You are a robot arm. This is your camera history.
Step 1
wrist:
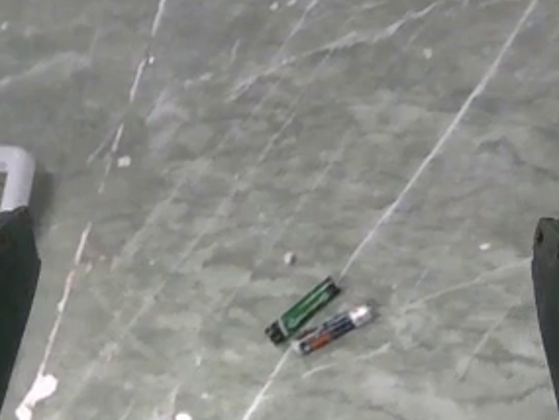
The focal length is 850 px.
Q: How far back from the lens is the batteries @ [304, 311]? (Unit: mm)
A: about 428 mm
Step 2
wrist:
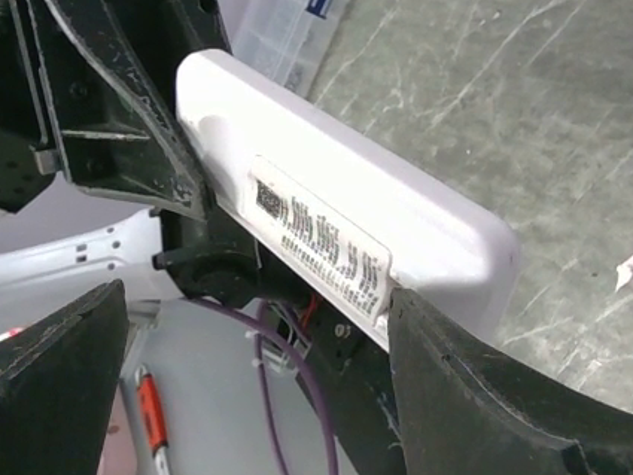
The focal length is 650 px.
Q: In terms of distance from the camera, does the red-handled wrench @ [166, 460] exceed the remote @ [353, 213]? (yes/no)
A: yes
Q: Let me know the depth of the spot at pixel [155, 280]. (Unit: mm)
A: about 491 mm
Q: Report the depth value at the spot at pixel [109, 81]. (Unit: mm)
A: about 213 mm
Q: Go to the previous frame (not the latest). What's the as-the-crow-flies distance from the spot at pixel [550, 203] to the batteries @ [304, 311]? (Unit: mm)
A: about 132 mm
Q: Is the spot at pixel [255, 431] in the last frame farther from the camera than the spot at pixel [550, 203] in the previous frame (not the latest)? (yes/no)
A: yes
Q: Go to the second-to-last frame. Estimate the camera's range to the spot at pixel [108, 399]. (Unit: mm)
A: about 451 mm
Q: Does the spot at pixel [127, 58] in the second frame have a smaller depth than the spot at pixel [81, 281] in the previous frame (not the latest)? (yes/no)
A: yes
